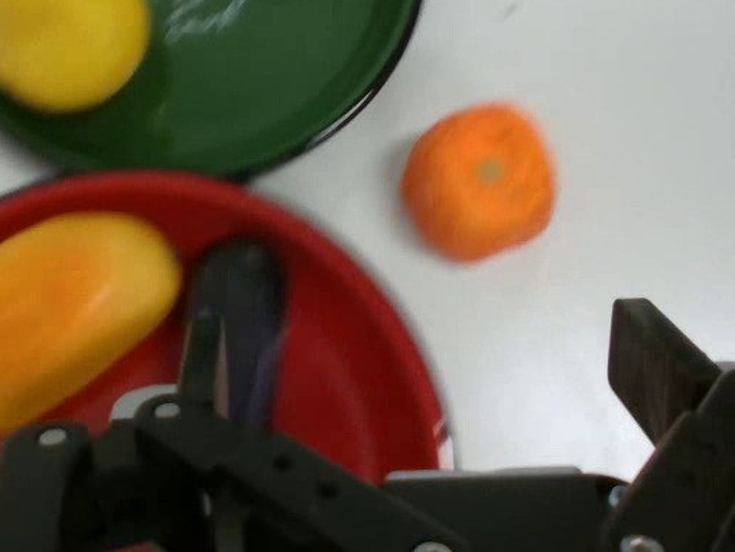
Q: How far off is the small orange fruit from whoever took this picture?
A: ~31.6 cm
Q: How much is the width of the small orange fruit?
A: ~5.5 cm
